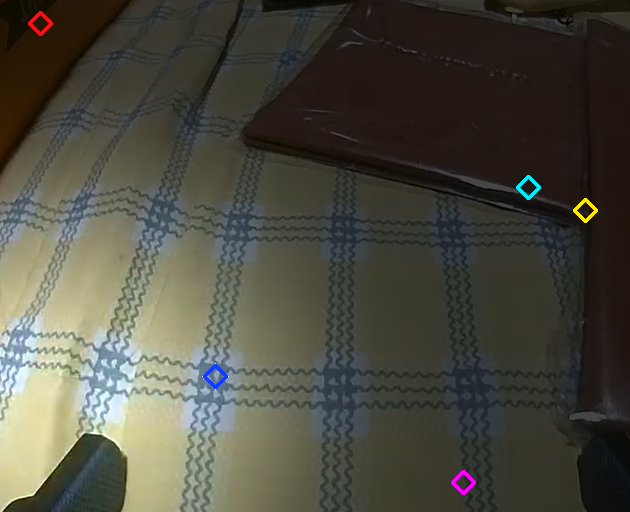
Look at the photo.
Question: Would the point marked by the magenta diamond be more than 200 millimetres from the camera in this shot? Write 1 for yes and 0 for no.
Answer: 0

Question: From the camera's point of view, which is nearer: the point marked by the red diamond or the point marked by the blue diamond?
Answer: the point marked by the blue diamond

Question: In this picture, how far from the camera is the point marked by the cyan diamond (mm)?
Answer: around 151 millimetres

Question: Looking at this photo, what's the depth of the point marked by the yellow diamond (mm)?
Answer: around 144 millimetres

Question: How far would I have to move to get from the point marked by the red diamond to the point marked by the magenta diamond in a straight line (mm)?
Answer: around 213 millimetres

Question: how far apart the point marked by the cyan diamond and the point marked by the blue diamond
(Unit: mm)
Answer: around 101 millimetres

